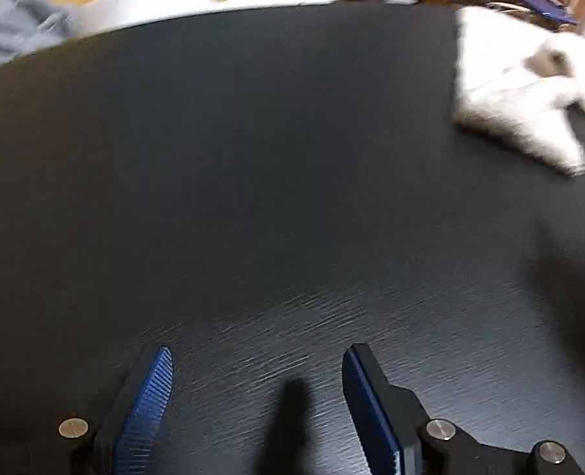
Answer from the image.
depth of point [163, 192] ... 7.6 in
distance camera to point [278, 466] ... 4.8 in
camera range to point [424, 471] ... 2.7 in
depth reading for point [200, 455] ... 4.7 in
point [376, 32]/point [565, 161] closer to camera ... point [565, 161]
